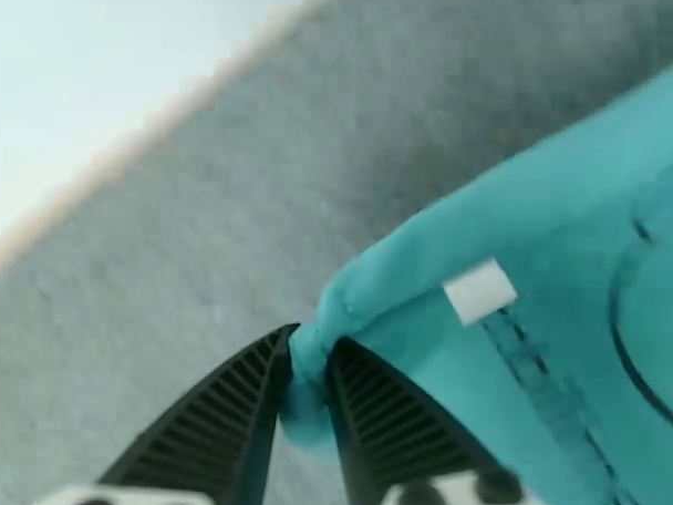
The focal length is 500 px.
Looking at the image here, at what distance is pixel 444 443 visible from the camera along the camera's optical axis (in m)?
0.088

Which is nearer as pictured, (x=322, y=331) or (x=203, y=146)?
(x=322, y=331)

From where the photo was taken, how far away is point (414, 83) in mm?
234

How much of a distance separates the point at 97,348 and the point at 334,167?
0.158 m

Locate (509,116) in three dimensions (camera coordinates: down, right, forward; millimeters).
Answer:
(-58, 74, 216)

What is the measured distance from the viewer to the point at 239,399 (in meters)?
0.101

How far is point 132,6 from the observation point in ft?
0.755

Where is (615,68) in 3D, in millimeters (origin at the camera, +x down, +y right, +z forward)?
(-75, 114, 205)

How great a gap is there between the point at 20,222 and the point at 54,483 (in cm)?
14.9

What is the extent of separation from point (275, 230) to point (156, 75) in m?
0.106

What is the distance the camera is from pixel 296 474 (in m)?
0.219

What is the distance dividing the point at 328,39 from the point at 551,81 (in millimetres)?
110

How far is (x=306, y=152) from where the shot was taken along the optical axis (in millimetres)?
247

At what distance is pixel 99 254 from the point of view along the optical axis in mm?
279

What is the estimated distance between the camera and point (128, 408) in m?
0.254

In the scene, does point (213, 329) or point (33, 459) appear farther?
point (33, 459)

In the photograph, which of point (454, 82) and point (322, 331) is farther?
point (454, 82)
